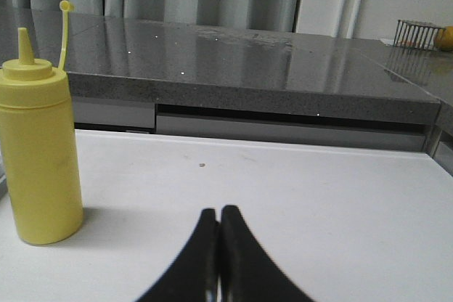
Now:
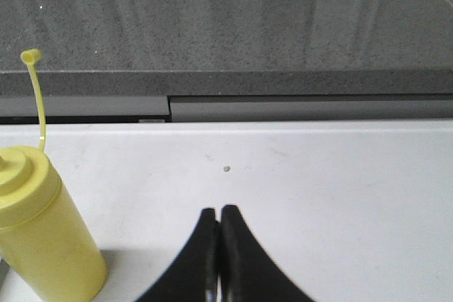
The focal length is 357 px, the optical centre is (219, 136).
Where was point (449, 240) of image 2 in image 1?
[394, 222]
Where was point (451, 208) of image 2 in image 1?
[396, 202]
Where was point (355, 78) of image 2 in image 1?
[313, 100]
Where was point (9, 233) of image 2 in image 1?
[22, 114]
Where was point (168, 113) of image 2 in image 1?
[153, 126]
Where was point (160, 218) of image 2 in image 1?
[138, 191]
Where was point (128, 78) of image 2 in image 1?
[124, 84]
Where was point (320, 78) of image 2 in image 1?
[285, 98]
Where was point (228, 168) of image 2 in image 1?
[203, 164]
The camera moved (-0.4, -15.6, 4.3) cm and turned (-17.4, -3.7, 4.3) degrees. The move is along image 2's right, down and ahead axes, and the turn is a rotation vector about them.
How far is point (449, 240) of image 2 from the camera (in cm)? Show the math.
Match in image 1: (394, 222)
Lens distortion: small
Corrected for the turn = (394, 222) rotated by (17.4, 3.7, -4.3) degrees = (422, 99)
Parallax in y = 99 - 240 = -141 px
Pixels from centre = 99 - 136 = -37 px
Depth = (focal length · move down - pixels from centre · move ahead) / parallax = (357 · (-15.6) - (-37) · 4.3) / (-141) = (-5569.2 - (-159.1)) / (-141) = -5410.1 / (-141) = 38.4 cm
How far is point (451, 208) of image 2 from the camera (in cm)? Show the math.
Match in image 1: (396, 202)
Lens distortion: small
Corrected for the turn = (396, 202) rotated by (17.4, 3.7, -4.3) degrees = (426, 78)
Parallax in y = 78 - 208 = -130 px
Pixels from centre = 78 - 136 = -58 px
Depth = (focal length · move down - pixels from centre · move ahead) / parallax = (357 · (-15.6) - (-58) · 4.3) / (-130) = (-5569.2 - (-249.4)) / (-130) = -5319.8 / (-130) = 40.9 cm
